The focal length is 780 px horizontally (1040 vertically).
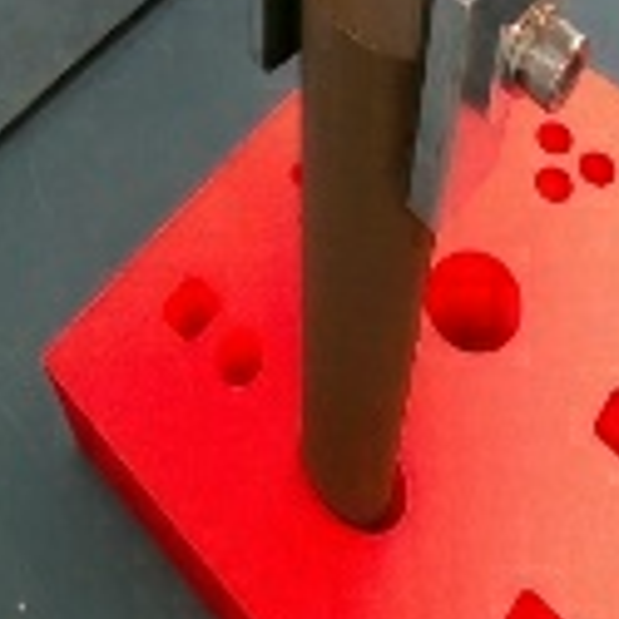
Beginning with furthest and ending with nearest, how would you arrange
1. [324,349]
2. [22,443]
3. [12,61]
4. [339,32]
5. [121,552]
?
[12,61], [22,443], [121,552], [324,349], [339,32]

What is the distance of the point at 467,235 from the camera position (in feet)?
0.986

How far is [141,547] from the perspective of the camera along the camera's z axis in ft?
0.993

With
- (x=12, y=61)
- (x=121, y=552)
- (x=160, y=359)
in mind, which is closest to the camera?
(x=160, y=359)

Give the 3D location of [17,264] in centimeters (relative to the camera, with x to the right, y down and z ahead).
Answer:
(-13.7, -1.6, 36.4)

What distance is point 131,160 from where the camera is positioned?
390mm

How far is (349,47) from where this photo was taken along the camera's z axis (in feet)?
0.429

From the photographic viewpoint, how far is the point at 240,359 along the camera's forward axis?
294 millimetres

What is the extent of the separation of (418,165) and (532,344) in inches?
6.37

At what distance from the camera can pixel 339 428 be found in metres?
0.216

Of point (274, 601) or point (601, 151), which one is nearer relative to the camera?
point (274, 601)

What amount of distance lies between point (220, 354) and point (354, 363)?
0.335 ft

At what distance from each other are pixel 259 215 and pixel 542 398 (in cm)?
11.9

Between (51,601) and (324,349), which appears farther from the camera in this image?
(51,601)

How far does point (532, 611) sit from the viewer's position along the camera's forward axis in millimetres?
248

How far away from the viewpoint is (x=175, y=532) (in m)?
0.259

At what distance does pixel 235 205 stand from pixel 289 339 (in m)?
0.053

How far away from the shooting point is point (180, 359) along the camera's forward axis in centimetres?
28.0

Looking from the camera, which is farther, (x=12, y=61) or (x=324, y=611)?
(x=12, y=61)

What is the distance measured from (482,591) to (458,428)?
4.2 centimetres

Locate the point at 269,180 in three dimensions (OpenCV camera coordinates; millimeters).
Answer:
(-16, -40, 316)

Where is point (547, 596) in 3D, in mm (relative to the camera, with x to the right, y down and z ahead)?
(73, 66, 240)

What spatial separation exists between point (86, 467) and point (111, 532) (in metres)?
0.025
